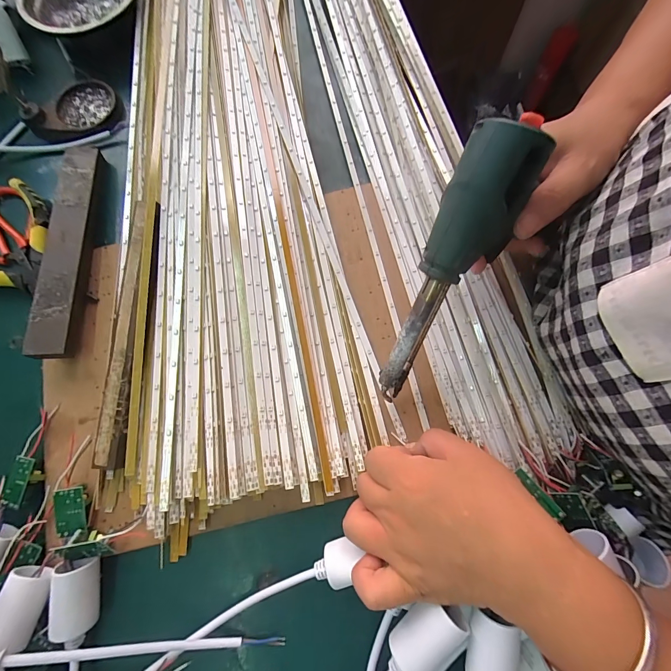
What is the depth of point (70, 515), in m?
0.24
